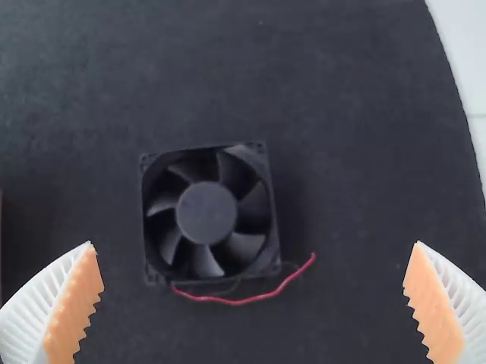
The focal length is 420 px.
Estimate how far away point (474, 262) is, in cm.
30.0
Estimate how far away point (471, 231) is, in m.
0.309
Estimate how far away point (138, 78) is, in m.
0.349
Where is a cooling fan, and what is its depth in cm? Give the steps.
Position in the image: (207, 212)
Edge pixels: (201, 147), (215, 279)
Apparent size = √((215 - 201)² + (279 - 147)²) = 133 px
Actual size ≈ 9.3 cm
Depth = focal length · actual size / apparent size = 420 · 9.3 / 133 = 29.4 cm
